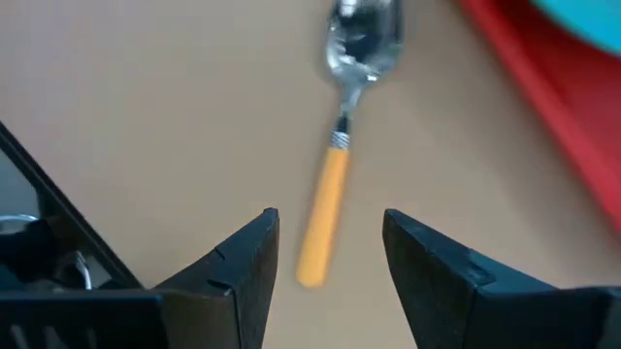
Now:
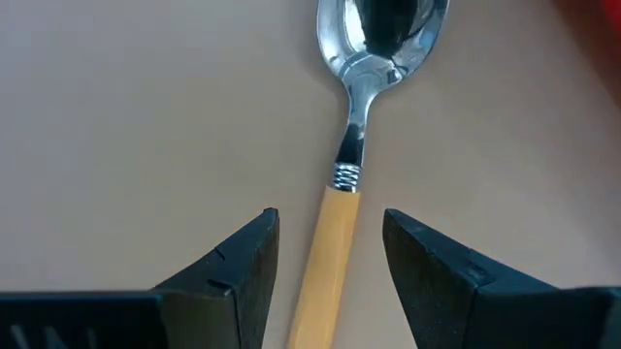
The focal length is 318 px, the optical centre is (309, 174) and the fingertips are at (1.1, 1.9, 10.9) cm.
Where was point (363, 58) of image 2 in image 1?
[351, 62]
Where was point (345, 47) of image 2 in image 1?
[340, 52]
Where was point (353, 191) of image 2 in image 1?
[345, 149]
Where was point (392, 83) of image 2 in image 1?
[369, 83]
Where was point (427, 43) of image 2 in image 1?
[394, 49]
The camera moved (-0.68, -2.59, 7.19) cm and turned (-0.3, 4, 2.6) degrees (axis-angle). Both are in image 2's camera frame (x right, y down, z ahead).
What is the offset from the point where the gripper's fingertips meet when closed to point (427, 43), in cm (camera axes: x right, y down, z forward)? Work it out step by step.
In image 1: (394, 49)
Lens distortion: small
With the camera's turn undone = (394, 49) rotated by (0.3, -4, -2.6) degrees = (365, 46)
Disparity in x = 365 - 427 = -62 px
Pixels from centre = 365 - 309 = 56 px
Depth = (focal length * move right - pixels from centre * move ahead) / disparity = (318 * (-0.68) - 56 * 7.19) / (-62) = (-216.24 - 402.64) / (-62) = -618.88 / (-62) = 10.0 cm
Right of the camera = (x - centre x) * depth / focal length = (427 - 309) * 10.0 / 318 = 3.7 cm
Down from the camera = (y - centre y) * depth / focal length = (43 - 174) * 10.0 / 318 = -4.1 cm
From the fingertips = (right, down, depth) - fingertips = (3.7, -4.1, 10.0) - (1.1, 1.9, 10.9) = (2.6, -6.0, -0.9) cm
Is that point where the fingertips would close? no
